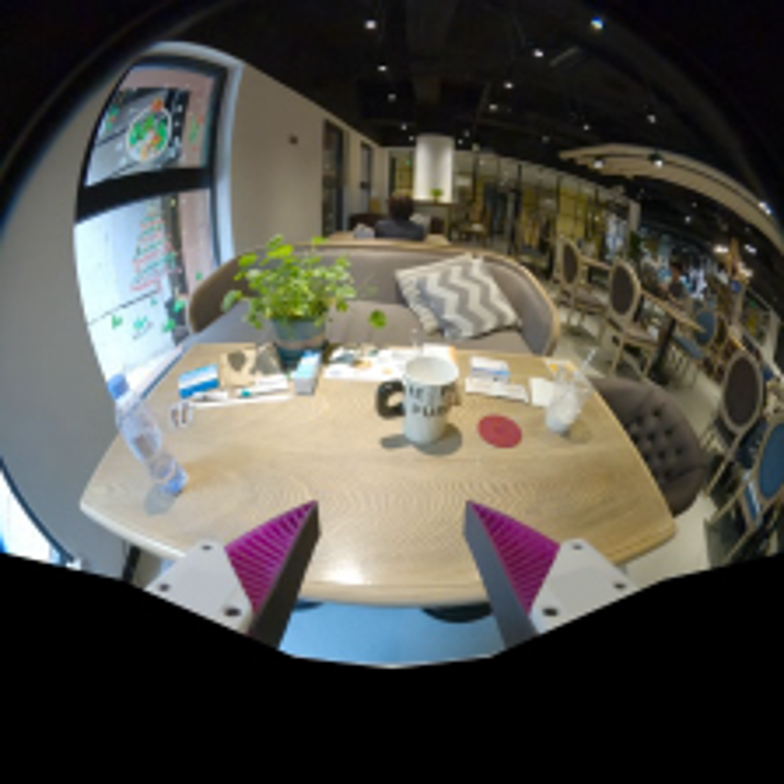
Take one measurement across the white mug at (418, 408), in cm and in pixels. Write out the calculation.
True size ≈ 14.3 cm
Opposite edges: (418, 358), (418, 442)
Size in pixels = 442 − 358 = 84 px
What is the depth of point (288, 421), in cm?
55.3
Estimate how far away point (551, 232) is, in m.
5.195
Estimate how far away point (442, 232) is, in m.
4.053
